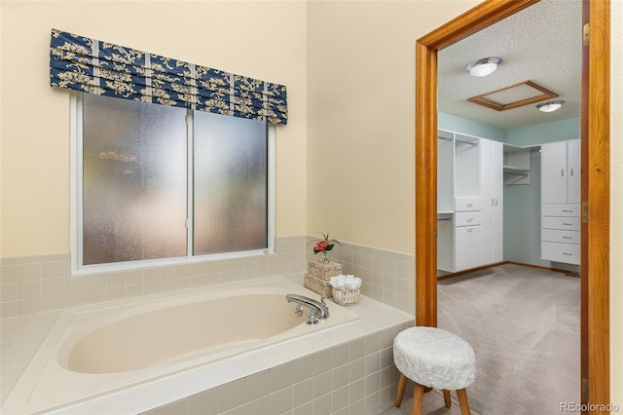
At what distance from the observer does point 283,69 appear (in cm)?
261

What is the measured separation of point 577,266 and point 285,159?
4600 millimetres

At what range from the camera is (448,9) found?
1.57m

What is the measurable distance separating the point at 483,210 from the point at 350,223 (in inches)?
107

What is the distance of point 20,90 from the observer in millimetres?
1720

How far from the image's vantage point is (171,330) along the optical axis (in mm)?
1924

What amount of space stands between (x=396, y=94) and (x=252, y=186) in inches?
53.6

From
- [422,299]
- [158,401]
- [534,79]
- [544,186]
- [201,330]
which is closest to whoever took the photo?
[158,401]

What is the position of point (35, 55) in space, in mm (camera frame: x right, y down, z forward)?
(-1644, -908, 1749)

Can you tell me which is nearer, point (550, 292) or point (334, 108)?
point (334, 108)

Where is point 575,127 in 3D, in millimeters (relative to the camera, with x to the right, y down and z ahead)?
(3901, -1185, 4332)

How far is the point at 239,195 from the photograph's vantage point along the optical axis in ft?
8.16

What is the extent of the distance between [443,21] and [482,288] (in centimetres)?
315

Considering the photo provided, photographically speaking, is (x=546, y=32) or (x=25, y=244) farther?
(x=546, y=32)

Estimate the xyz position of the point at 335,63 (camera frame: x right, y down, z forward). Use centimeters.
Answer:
(19, -116, 238)

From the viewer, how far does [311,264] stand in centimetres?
229

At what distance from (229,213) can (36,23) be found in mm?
1647

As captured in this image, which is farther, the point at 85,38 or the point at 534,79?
the point at 534,79

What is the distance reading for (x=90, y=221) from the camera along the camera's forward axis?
1.94m

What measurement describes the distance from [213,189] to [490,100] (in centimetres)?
363

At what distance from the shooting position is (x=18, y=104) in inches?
67.4

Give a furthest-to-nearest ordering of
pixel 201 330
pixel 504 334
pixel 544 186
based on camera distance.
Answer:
pixel 544 186, pixel 504 334, pixel 201 330

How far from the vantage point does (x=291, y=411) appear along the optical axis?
1.29m
